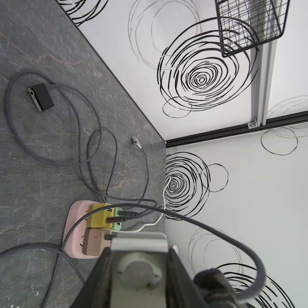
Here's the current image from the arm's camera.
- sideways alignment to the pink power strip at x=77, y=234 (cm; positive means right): -11.2
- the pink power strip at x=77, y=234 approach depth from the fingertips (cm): 15.3
